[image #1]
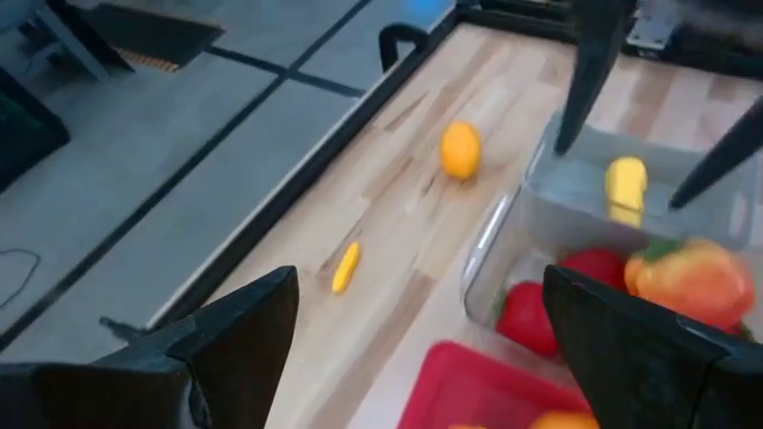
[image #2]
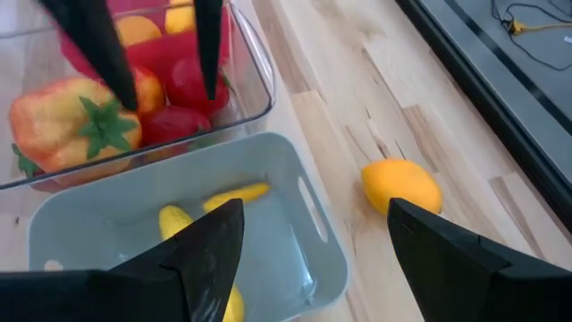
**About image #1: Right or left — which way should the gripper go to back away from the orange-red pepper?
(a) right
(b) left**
b

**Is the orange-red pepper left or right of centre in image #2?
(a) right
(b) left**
b

